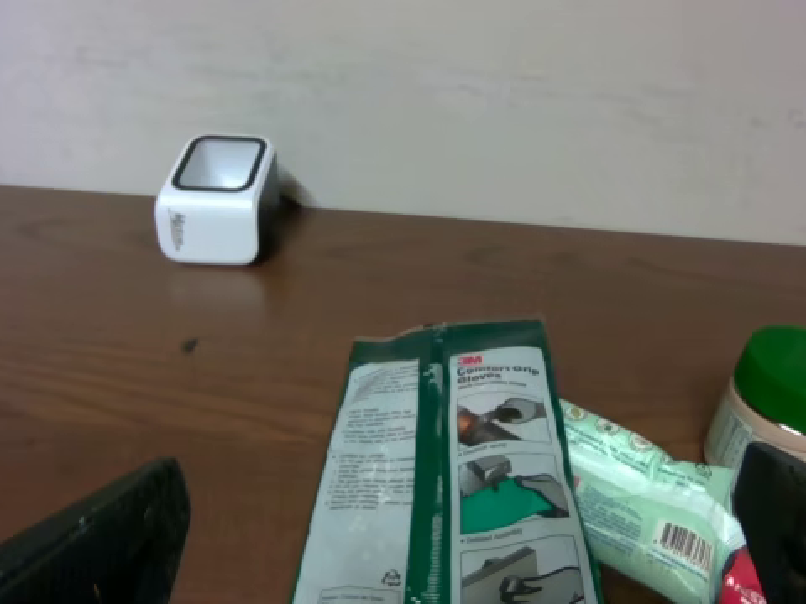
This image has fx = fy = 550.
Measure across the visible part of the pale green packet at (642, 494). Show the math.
Actual span ≈ 6.5 cm
Endpoints: (613, 567), (661, 450)
Span in pixels = sqrt((661 - 613)^2 + (567 - 450)^2) = 126 px
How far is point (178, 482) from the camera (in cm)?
9.3
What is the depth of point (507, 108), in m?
0.545
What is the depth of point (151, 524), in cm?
8.3
